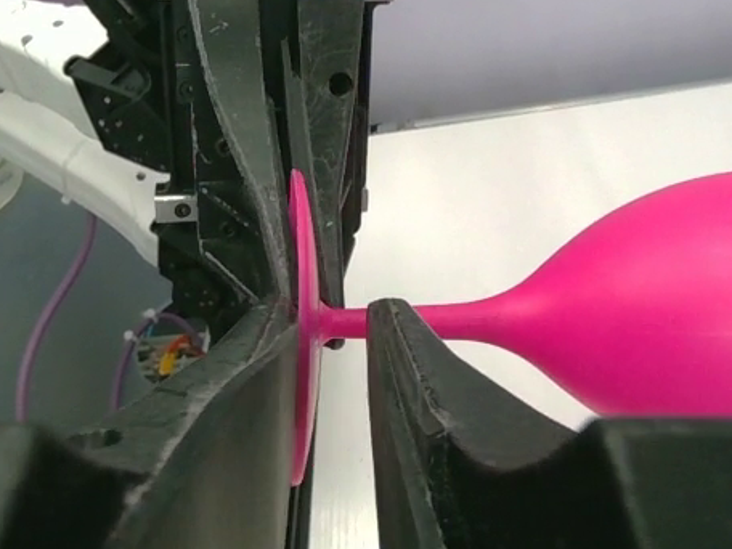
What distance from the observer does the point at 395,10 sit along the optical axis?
0.674m

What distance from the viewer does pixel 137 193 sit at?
0.454 m

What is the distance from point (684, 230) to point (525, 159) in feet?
1.643

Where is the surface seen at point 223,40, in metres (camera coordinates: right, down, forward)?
(-0.043, -0.071, 0.204)

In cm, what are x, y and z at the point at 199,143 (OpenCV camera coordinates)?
(-5.6, -4.4, 23.1)

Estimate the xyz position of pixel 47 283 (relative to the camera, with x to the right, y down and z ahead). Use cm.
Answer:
(-31.6, 0.9, 67.5)

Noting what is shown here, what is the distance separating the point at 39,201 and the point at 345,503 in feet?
1.672

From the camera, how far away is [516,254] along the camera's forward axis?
1.908ft

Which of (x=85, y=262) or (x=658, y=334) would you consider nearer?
(x=658, y=334)

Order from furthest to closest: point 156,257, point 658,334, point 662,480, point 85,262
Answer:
point 85,262
point 156,257
point 658,334
point 662,480

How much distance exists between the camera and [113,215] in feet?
1.550

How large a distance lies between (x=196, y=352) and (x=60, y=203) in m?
0.310

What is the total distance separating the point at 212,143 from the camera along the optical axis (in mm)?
229

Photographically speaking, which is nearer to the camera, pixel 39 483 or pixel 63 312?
pixel 39 483

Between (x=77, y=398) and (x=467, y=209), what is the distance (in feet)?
1.226

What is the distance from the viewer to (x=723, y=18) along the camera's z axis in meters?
0.677

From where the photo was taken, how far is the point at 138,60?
1.048ft

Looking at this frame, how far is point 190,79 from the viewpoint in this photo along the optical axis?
0.224 m

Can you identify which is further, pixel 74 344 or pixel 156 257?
pixel 74 344

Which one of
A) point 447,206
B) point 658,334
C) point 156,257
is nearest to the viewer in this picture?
point 658,334

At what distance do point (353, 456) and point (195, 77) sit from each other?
0.342 m

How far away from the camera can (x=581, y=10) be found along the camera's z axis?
2.209 feet

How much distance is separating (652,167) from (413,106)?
268 mm
